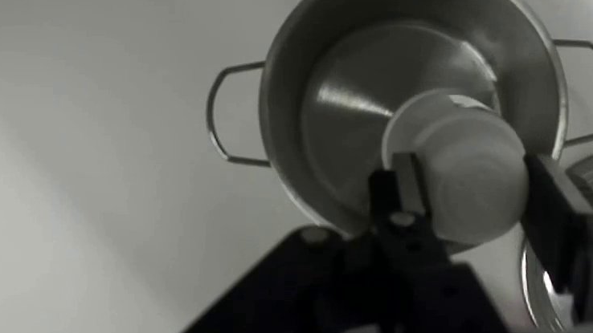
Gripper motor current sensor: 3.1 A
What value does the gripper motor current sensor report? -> The gripper motor current sensor reports 3.1 A.
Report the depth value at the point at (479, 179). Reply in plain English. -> The point at (479, 179) sits 14.9 cm from the camera.
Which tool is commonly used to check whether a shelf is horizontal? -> A spirit level.
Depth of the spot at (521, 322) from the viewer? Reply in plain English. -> From the viewpoint of this photo, the spot at (521, 322) is 23.9 cm away.
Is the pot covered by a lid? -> No, it is open.
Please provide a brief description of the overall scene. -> A dark gripper holds a pale, rounded object above an open metal pot with wire-like handles on its sides. The pot rests on a smooth, light surface, and parts of other metallic items are visible near the right edge. The image appears almost entirely in shades of grey.
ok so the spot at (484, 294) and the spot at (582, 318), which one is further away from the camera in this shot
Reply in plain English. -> Of the spot at (484, 294) and the spot at (582, 318), the more remote from the camera is the spot at (582, 318).
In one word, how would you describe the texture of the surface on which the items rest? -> Smooth
